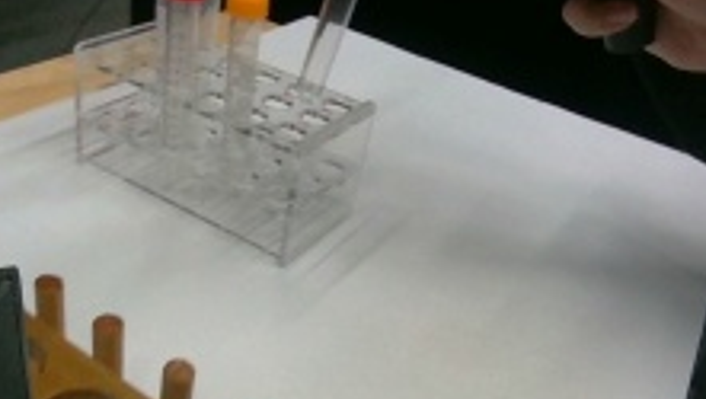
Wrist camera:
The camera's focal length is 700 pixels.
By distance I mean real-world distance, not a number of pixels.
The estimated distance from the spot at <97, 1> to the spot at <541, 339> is 96.6 inches.
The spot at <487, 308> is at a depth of 14.9 inches.
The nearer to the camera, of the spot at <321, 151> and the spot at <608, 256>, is the spot at <321, 151>.
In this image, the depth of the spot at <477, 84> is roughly 26.1 inches.
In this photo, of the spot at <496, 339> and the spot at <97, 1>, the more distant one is the spot at <97, 1>.
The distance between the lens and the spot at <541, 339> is 14.4 inches.
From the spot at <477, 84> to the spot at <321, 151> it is 13.3 inches.
